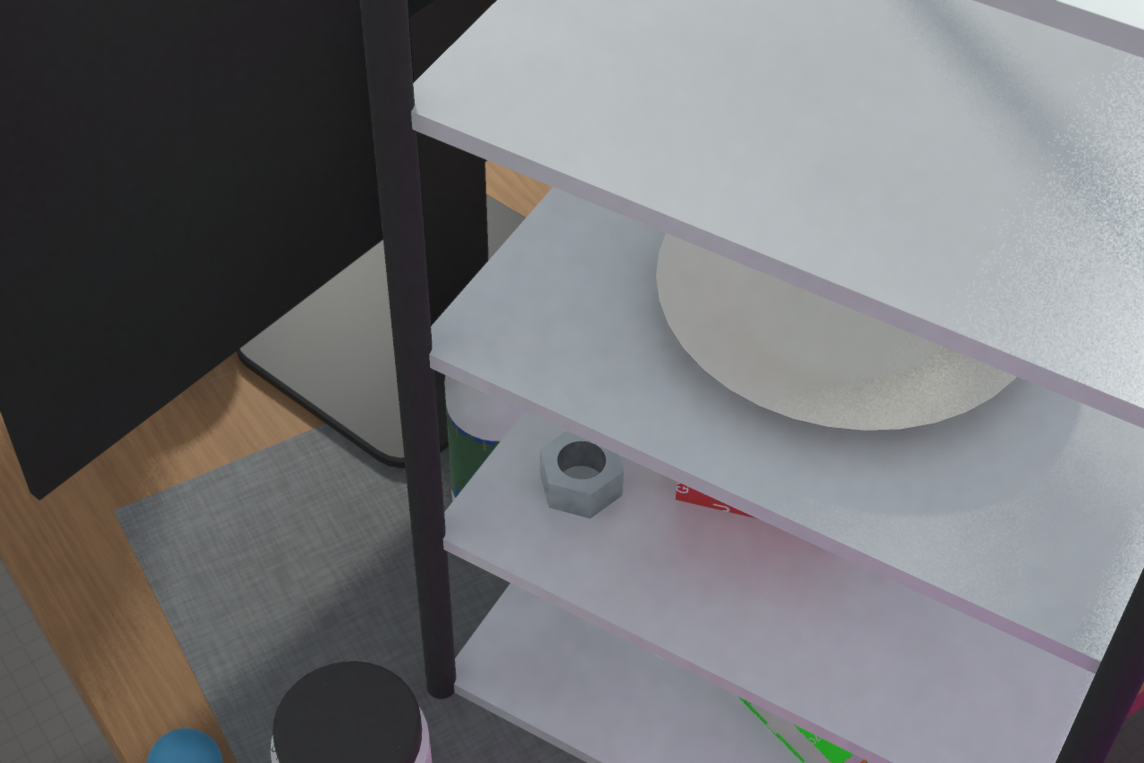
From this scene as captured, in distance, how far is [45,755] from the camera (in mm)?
1695

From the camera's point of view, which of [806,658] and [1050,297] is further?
[806,658]

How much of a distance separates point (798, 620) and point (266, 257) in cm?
36.6

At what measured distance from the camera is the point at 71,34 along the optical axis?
2.573 feet

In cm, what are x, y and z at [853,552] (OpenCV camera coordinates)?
(11.3, 6.9, 70.1)

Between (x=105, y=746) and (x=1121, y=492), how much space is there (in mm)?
1236

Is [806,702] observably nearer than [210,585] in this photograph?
Yes

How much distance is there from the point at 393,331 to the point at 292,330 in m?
0.408

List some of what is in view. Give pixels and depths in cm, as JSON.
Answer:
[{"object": "nut", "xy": [578, 490], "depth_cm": 86.4}]

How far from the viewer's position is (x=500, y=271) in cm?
79.9

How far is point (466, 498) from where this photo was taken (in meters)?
0.886

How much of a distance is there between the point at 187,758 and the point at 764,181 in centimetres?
46.9

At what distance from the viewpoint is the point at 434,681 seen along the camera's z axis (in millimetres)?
964

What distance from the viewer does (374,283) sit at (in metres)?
1.175

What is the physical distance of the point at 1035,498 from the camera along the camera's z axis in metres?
0.717

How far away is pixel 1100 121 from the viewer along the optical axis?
662 mm

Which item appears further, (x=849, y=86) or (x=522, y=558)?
(x=522, y=558)

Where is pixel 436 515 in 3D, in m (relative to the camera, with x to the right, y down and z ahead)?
(-0.066, 0.066, 0.851)
